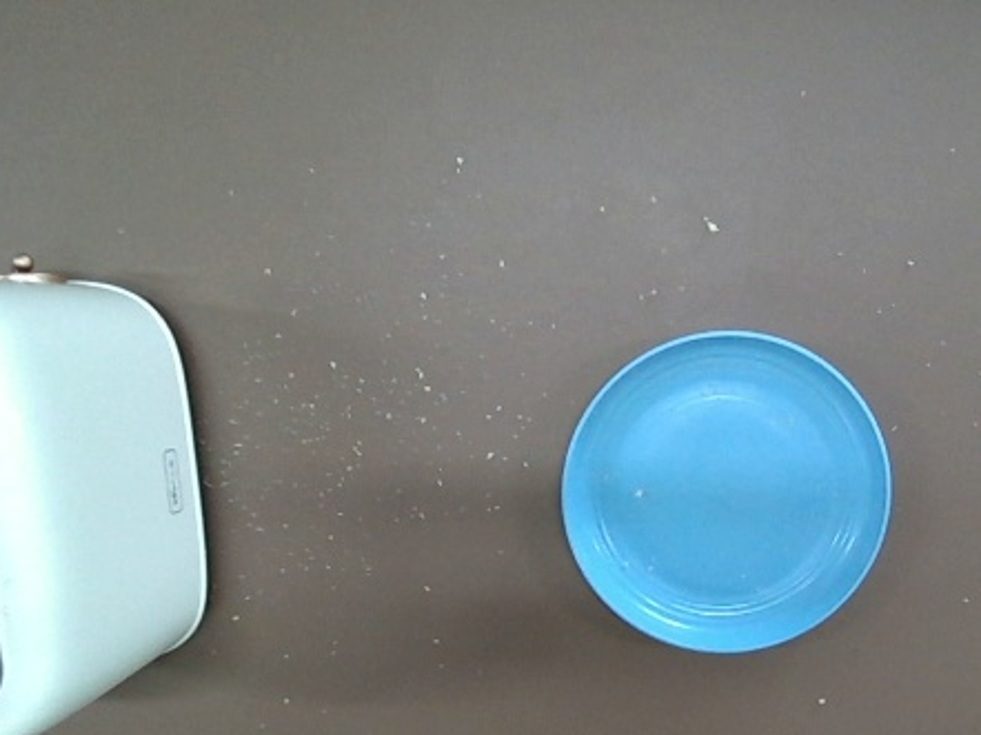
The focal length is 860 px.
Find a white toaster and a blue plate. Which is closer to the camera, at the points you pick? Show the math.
White toaster: pixel (49, 494), depth ~ 39.1 cm
Blue plate: pixel (726, 482), depth ~ 53.4 cm
Compare the depths: 39.1 < 53.4
Closer: white toaster
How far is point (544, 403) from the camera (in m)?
0.533
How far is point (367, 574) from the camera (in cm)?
55.2
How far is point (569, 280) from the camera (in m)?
0.520
